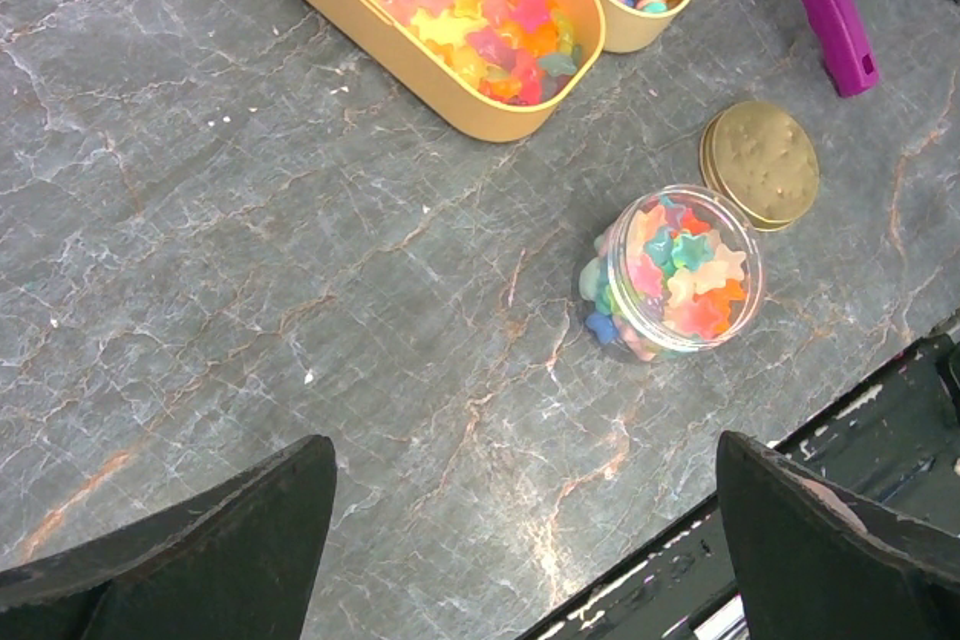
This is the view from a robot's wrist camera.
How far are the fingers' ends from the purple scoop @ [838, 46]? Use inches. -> about 16.9 inches
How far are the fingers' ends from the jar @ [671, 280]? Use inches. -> about 8.1 inches
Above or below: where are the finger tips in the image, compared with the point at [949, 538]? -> above
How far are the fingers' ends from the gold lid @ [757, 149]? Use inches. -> about 13.4 inches
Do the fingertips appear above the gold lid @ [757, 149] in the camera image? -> no
